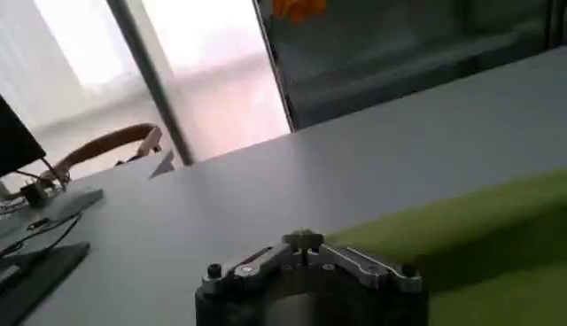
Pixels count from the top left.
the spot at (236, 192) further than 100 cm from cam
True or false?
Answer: false
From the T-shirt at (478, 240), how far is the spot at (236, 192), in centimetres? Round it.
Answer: It comes to 33 cm.
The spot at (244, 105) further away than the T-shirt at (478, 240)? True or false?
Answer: true
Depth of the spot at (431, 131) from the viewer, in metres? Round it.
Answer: Looks like 0.45 m.
